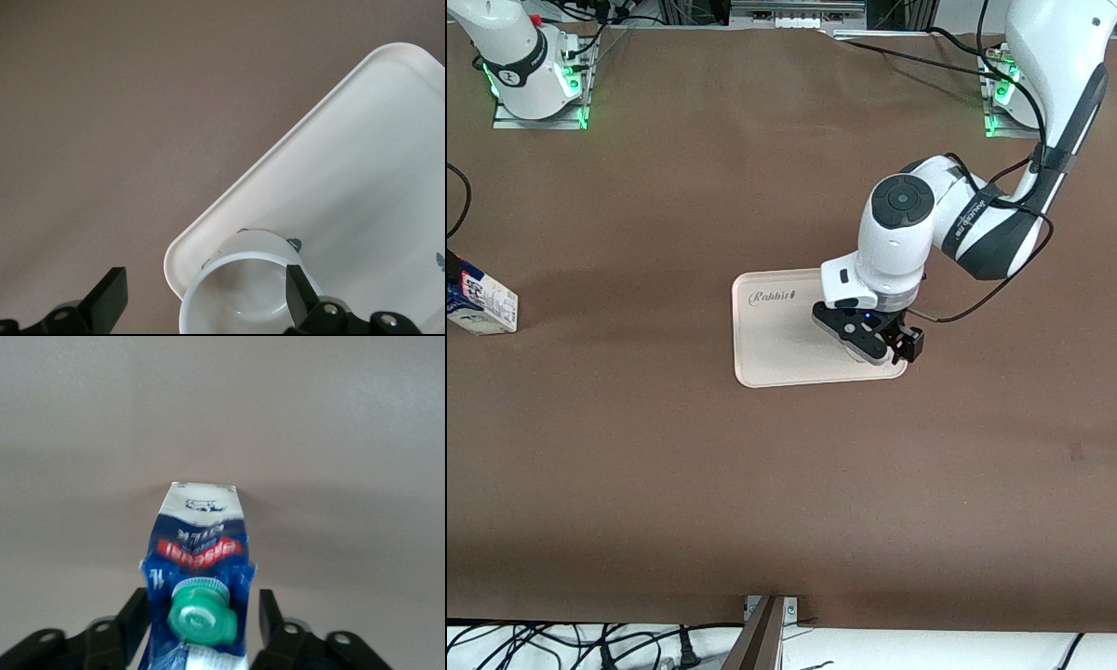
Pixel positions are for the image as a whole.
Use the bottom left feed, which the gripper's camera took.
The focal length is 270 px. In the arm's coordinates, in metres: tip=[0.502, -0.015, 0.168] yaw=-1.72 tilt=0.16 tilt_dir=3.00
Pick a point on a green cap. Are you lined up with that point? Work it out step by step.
Green cap: at (201, 613)
Going straight down, the gripper lands at: (206, 602)
Offset right in the picture ≈ 0.000 m
Offset up in the picture ≈ 0.015 m (measured in the arm's xy plane; from this camera angle, the point appears below the landing spot)
Picture right, in the arm's axes = (cos(yaw), sin(yaw)) = (cos(-1.72), sin(-1.72)) = (-0.149, -0.989)
Picture up, in the arm's axes = (-sin(yaw), cos(yaw)) = (0.989, -0.149)
Move = offset right * picture right + offset up * picture up = 0.000 * (-0.149, -0.989) + 0.015 * (0.989, -0.149) = (0.015, -0.002) m
New position = tip + move = (0.502, -0.015) + (0.015, -0.002) = (0.517, -0.017) m
Distance to move = sqrt(0.015^2 + (-0.002)^2) = 0.015 m
Lined up (within 0.02 m)? 0.015 < 0.02, so yes
